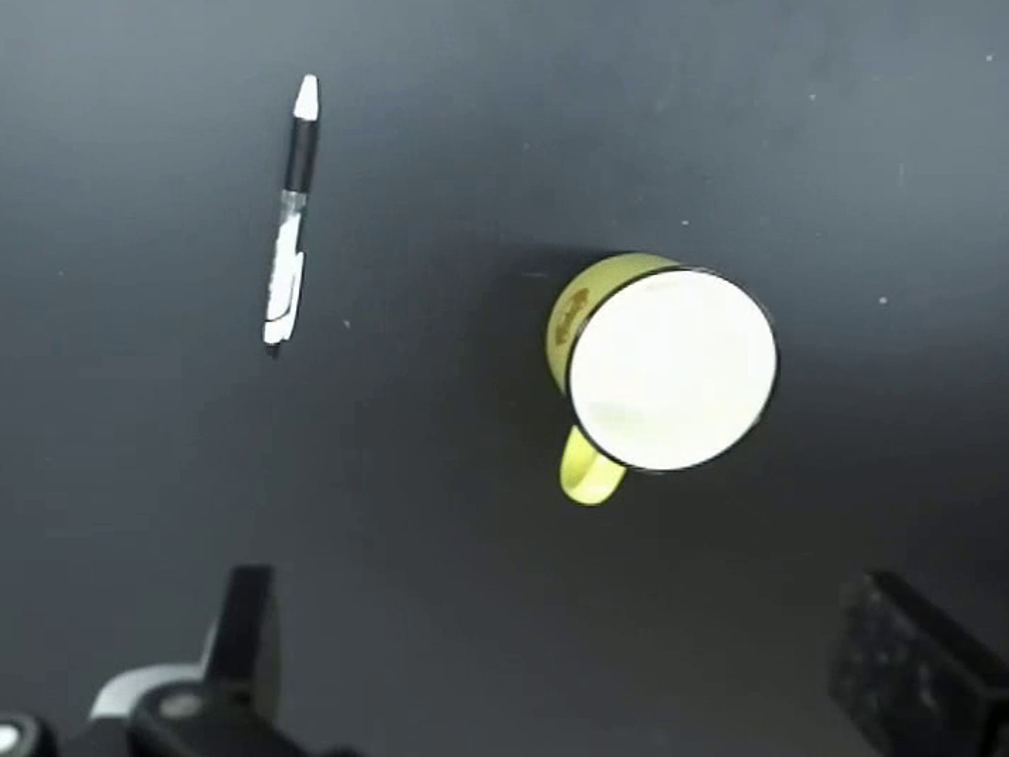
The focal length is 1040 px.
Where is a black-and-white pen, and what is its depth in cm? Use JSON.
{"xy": [302, 145], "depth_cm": 50.2}
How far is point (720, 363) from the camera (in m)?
0.462
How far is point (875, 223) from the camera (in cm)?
52.8
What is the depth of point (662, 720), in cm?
63.1
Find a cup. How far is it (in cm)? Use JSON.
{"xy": [662, 348], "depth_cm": 46.0}
